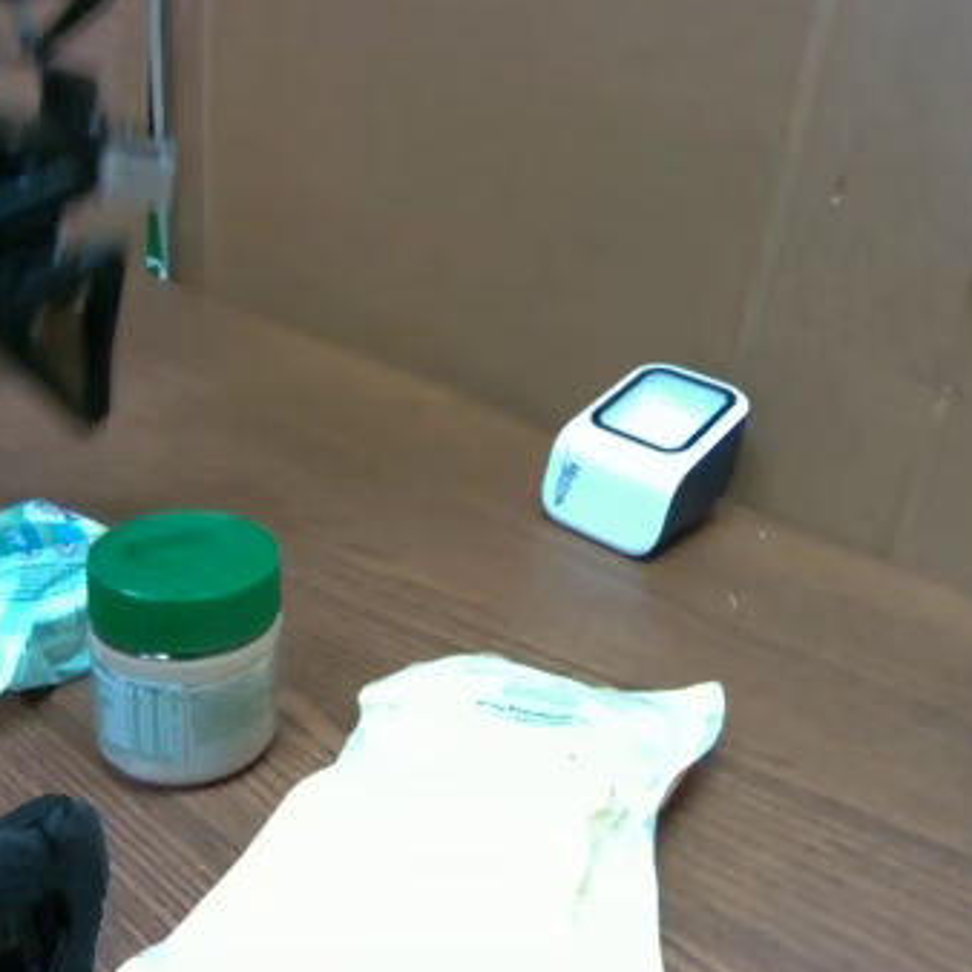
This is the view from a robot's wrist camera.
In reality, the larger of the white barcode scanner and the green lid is the white barcode scanner.
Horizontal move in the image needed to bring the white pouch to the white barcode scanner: right.
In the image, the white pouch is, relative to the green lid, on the right.
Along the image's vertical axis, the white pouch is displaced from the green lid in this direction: down.
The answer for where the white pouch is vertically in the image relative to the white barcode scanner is down.
